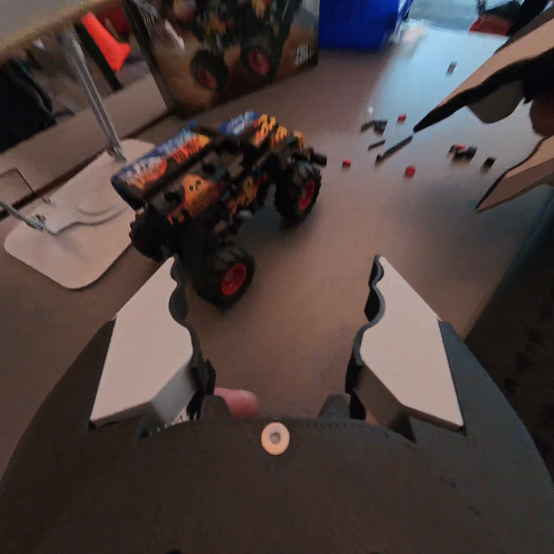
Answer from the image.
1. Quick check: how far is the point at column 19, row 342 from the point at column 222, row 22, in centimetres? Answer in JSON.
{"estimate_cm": 45.1}
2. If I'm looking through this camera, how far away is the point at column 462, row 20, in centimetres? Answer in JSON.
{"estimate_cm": 193.6}
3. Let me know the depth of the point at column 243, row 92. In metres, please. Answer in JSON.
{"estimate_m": 0.389}
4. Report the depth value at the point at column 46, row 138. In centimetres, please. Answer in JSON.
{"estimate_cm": 40.6}
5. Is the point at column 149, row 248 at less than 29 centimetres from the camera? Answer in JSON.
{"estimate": true}
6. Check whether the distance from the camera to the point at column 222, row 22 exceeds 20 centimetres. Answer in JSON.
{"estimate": true}
